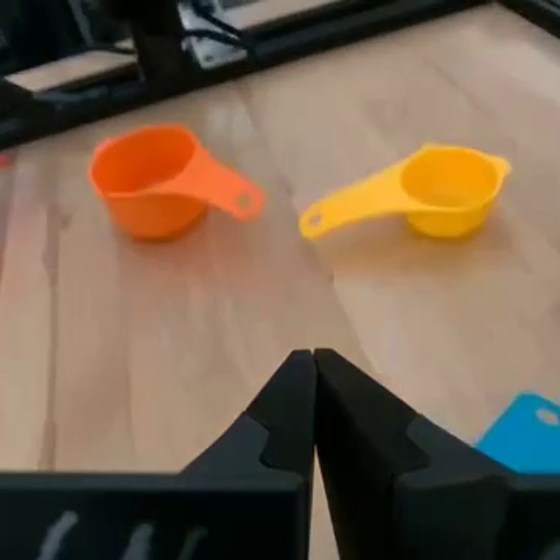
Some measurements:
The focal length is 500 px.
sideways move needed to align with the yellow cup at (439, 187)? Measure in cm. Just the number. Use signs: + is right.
+11.4

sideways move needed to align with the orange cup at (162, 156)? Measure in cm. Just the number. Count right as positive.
-8.8

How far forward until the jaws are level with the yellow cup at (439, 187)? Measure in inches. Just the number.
10.1

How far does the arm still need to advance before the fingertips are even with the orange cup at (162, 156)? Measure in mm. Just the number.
307

